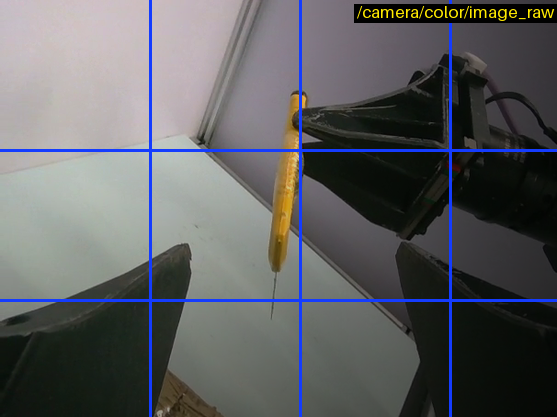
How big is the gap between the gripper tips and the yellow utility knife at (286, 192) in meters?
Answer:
Measured from the fingertips, the yellow utility knife at (286, 192) is 0.025 m away.
